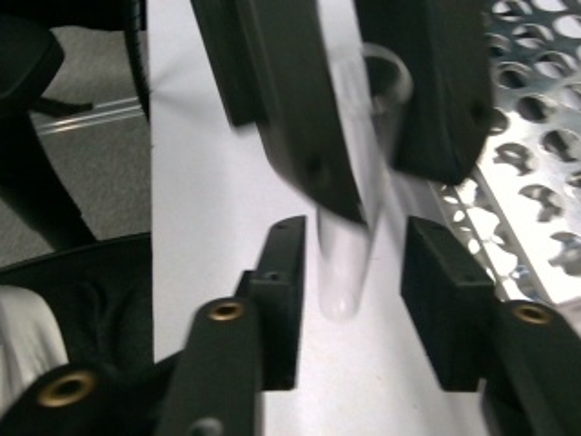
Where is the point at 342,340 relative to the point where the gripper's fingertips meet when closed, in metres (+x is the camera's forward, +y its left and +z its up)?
(0.102, -0.012, -0.060)

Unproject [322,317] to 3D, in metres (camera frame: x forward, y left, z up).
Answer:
(0.221, -0.018, -0.055)

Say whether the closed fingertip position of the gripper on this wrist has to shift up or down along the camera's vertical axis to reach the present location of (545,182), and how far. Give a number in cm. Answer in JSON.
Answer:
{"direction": "up", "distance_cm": 2.1}

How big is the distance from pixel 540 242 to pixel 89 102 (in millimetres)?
1381

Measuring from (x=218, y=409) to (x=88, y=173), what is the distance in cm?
125.2

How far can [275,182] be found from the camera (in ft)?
0.876

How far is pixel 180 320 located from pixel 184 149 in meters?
0.125

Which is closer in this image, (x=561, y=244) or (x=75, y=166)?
(x=561, y=244)

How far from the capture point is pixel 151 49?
0.348 m

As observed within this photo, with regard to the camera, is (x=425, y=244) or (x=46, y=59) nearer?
(x=425, y=244)

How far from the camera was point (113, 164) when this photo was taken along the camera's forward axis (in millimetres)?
1159

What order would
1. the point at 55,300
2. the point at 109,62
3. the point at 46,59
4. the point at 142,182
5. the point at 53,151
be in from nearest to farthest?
the point at 46,59, the point at 55,300, the point at 142,182, the point at 53,151, the point at 109,62

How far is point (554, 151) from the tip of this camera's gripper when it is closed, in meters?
0.120

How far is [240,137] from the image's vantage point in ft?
0.952

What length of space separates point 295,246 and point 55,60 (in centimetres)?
31.0

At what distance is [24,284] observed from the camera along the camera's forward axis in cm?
45.5

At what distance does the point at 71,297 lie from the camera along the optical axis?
370 millimetres

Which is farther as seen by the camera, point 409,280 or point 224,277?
point 224,277

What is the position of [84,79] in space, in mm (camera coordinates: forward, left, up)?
(1355, 684, 464)

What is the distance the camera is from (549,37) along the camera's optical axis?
198mm

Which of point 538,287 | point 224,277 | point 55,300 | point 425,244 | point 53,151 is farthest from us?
point 53,151

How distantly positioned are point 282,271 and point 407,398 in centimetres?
15.3

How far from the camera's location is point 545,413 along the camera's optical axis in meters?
0.046

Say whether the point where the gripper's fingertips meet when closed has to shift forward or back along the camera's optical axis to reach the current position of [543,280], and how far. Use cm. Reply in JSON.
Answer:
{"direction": "forward", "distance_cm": 2.9}

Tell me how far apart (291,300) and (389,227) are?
17.7 cm

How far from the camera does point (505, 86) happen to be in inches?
7.42

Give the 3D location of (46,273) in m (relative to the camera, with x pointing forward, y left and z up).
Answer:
(0.463, 0.275, -0.063)
